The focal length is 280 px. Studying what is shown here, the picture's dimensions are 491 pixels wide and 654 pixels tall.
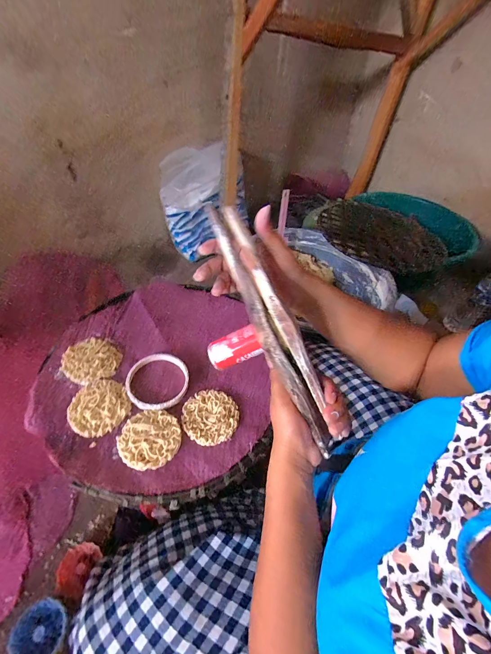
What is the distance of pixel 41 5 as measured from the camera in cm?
56.4

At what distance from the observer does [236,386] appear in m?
0.426

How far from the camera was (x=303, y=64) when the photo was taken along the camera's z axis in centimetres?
74.8

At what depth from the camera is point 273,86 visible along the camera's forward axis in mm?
862

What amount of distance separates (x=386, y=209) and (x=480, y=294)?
41.1cm

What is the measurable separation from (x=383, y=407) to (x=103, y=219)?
0.894 metres

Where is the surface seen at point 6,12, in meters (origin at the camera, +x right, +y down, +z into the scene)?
(-0.464, -0.611, 0.549)

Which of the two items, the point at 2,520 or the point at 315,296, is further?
the point at 2,520

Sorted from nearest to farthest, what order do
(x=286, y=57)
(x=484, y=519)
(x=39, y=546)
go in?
1. (x=484, y=519)
2. (x=39, y=546)
3. (x=286, y=57)

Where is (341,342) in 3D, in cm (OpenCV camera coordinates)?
(12.6, 2.0, 37.2)

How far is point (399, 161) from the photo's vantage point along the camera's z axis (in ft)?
3.505

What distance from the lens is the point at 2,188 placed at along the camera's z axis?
0.713 m

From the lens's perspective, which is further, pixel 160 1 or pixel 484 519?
pixel 160 1

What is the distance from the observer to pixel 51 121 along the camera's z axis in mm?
680

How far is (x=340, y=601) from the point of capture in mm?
202

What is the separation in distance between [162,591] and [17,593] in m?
0.281

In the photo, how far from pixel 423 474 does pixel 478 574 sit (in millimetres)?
64

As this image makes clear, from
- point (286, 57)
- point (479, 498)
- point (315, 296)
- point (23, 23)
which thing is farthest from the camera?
point (286, 57)

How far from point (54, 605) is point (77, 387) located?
29.5cm

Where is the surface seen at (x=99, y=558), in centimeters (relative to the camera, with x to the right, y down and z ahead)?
(-22.7, 35.9, 43.9)

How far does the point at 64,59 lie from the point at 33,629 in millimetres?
1028

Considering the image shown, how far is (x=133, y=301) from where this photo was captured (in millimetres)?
505

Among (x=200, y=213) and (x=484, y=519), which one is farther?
(x=200, y=213)
